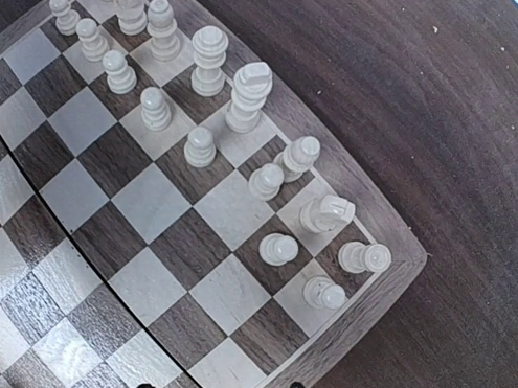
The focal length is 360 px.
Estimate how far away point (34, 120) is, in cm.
18.0
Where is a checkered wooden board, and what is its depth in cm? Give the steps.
Pixel: (170, 230)
Endpoints: (89, 258), (233, 133)
Size in the image = √((233 - 89)² + (258 - 133)²) = 191 px
True size ≈ 9.9 cm
Depth = focal length × true size / size in the image = 360 × 9.9 / 191 = 18.7 cm
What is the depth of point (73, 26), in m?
0.182
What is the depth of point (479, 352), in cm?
20.0
